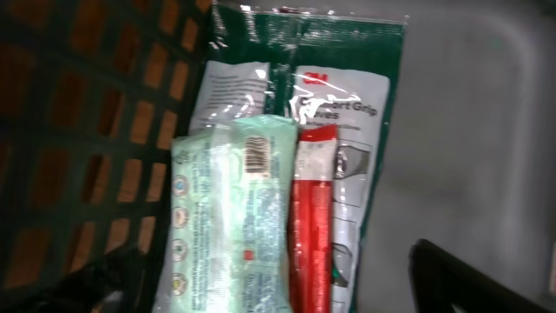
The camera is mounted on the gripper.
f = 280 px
Query: If x increases rightward in the image, is the image x of the package at column 309, row 234 minus the image x of the green packet at column 224, row 276 negative or positive?
Result: positive
Query: In the camera view, does sliding the package at column 309, row 234 toward the green packet at column 224, row 276 mean moving it right or left?
Result: left
Query: If a gradient fades the image to black at its top edge, which of the green packet at column 224, row 276 or the barcode at column 257, row 143 would be dimmed more?
Result: the barcode
Query: When a scanner sweeps this picture from top to bottom, does it reach the barcode at column 257, row 143 later than the green packet at column 224, row 276?
Result: no
